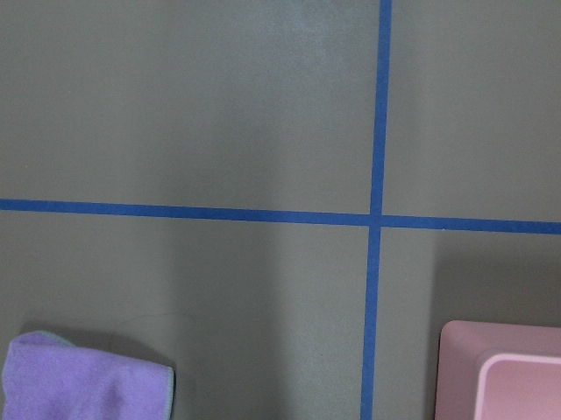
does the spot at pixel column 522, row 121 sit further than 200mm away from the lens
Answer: Yes.
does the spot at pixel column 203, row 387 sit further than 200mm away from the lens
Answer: Yes.
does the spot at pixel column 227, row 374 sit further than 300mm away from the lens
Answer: Yes.
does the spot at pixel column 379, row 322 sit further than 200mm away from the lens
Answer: Yes.
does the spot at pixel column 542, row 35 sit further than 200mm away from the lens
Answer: Yes.
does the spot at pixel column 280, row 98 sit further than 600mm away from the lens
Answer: No.
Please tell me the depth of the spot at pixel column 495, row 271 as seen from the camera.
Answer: 341mm.
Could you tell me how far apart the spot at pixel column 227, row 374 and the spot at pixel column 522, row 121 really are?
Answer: 333mm.
